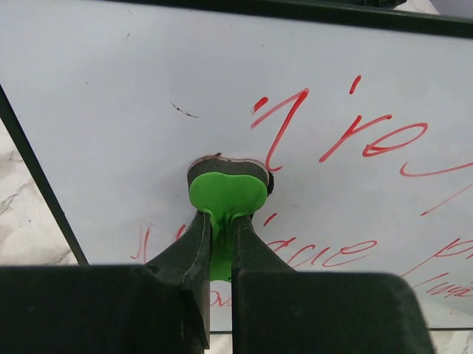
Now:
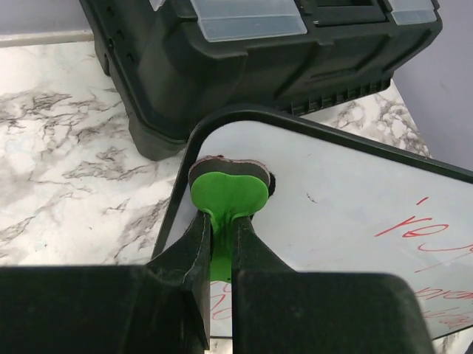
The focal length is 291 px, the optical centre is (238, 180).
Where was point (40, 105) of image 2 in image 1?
hidden
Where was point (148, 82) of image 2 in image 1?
hidden
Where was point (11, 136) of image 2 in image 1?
out of view
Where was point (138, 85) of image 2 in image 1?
hidden
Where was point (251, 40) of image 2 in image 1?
out of view
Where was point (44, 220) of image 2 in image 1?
[27, 196]
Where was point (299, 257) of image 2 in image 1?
hidden
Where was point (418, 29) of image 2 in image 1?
out of view
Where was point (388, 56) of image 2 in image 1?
out of view
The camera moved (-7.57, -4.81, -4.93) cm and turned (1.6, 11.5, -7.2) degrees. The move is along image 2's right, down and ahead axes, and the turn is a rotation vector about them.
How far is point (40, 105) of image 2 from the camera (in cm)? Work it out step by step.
Match in image 1: hidden, so can't triangulate
Estimated depth ≈ 32.7 cm
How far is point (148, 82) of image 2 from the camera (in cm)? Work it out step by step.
Match in image 1: hidden, so can't triangulate
Estimated depth ≈ 24.1 cm
